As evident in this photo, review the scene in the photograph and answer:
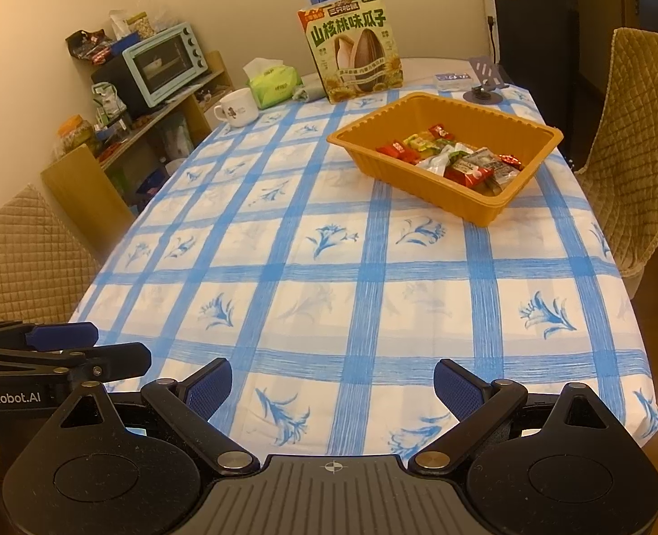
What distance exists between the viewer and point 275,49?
1.33 metres

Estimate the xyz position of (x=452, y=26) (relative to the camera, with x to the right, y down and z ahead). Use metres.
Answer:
(0.492, -0.978, 1.045)

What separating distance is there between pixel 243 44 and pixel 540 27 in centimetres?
127.0

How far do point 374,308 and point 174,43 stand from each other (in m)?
1.57

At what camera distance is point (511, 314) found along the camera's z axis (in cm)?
28.7

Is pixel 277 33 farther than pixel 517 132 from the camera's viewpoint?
Yes

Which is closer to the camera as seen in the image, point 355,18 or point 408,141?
point 408,141

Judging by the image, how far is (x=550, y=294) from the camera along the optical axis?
11.32 inches

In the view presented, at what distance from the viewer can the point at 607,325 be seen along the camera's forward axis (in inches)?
9.59

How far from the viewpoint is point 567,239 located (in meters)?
0.32

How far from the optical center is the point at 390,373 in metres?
0.28

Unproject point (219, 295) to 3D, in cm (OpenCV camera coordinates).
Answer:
(-13.7, 3.4, 40.5)

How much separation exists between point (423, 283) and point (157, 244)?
0.44 meters

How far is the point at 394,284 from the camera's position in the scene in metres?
0.35

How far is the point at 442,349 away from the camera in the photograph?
0.935 feet

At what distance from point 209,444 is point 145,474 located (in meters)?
0.02

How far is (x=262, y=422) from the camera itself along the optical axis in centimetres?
28.1

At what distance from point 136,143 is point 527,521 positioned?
1.82 m

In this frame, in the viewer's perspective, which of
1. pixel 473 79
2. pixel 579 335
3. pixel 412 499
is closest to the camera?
pixel 412 499

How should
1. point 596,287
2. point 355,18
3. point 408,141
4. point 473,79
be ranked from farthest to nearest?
point 473,79, point 355,18, point 408,141, point 596,287

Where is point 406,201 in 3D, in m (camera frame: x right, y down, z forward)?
(0.101, -0.087, 0.430)

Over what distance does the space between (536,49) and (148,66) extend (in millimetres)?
1477
